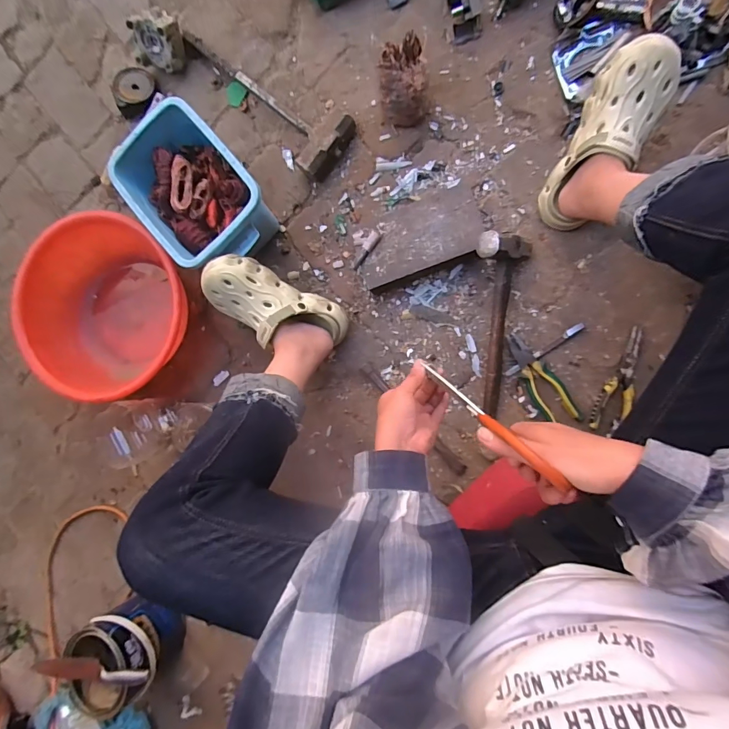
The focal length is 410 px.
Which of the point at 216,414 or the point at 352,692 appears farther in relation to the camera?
the point at 216,414

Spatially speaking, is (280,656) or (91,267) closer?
(280,656)

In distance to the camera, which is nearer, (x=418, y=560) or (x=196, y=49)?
(x=418, y=560)

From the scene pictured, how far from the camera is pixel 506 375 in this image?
75.8 cm

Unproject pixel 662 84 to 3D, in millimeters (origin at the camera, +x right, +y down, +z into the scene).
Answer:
(398, -374, 560)

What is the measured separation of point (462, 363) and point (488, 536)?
0.372 metres

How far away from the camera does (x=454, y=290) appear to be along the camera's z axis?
766 millimetres

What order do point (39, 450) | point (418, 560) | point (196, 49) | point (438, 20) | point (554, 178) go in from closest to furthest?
point (418, 560), point (554, 178), point (438, 20), point (196, 49), point (39, 450)

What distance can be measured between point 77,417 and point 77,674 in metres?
0.503

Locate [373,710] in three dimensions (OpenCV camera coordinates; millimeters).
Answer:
(6, 249, 293)

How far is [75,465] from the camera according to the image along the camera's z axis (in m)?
0.931

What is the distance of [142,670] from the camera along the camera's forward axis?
741 mm

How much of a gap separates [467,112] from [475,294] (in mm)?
325

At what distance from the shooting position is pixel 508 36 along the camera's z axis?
72.4cm

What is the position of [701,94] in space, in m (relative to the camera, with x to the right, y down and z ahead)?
(0.532, -0.426, 0.663)

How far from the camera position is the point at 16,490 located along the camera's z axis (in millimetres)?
958

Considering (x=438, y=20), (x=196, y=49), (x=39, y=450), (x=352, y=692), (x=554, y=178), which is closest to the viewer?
(x=352, y=692)

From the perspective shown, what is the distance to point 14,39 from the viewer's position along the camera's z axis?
36.62 inches

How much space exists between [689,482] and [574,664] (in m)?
0.156

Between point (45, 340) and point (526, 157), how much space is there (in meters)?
0.995

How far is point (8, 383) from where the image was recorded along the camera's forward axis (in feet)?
3.111

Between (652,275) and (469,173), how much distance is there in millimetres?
358

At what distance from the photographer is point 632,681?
0.281 m
